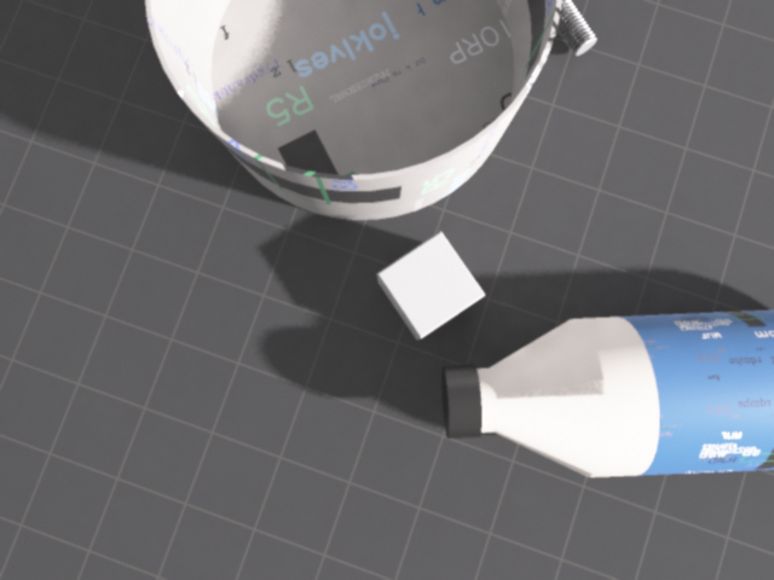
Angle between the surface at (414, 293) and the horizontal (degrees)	0
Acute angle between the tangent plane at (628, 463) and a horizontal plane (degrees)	48
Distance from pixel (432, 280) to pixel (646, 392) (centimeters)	9.2
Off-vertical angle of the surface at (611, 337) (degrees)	43
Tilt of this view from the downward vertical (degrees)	6
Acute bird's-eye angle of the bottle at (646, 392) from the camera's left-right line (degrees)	3
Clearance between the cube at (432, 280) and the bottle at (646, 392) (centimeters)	1.5
